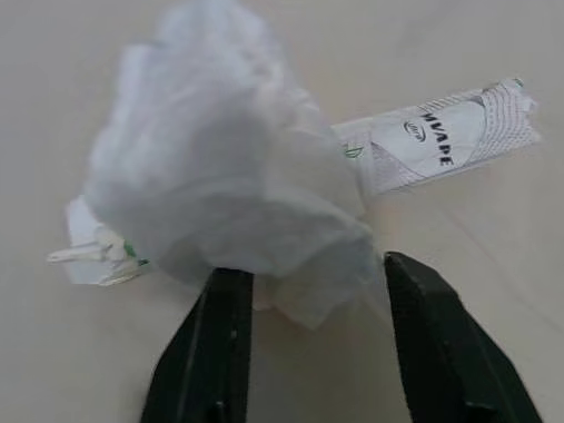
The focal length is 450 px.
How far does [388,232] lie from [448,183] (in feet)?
0.088

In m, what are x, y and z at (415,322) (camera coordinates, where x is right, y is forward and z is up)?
(0.025, 0.083, -0.021)

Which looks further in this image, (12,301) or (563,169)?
(563,169)

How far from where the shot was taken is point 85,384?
0.110 metres

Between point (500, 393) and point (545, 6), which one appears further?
point (545, 6)

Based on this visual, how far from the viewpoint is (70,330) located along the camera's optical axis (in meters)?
0.111

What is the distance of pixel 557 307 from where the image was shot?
126mm

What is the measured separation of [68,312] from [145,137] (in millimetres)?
52

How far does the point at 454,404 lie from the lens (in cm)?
6.9

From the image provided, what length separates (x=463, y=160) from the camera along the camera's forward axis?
0.125 meters

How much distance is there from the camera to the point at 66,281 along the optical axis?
0.111m

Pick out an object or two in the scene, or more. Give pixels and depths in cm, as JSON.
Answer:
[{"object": "printed wrapper", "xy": [439, 146], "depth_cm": 12.2}]

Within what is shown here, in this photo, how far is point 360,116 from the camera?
0.140 meters

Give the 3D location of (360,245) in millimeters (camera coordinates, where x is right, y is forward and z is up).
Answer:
(17, 98, -7)

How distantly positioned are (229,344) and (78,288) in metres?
0.055

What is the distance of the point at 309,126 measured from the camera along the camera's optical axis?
0.108m

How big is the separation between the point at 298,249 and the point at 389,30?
0.098 meters
